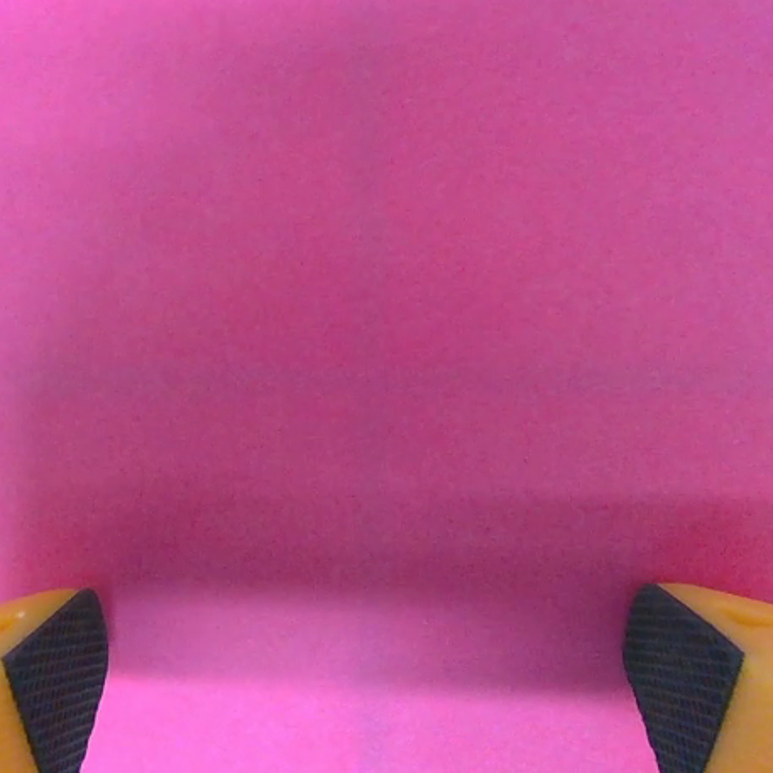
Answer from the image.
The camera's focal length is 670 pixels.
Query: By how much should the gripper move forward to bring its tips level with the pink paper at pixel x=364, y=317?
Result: About 1.3 centimetres.
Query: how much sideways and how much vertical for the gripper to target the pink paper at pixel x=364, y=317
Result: 0.0 centimetres to the left and 4.0 centimetres up.
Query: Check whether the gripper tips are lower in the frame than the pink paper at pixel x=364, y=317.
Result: Yes.
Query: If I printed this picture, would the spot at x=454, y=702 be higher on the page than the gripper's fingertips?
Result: No.
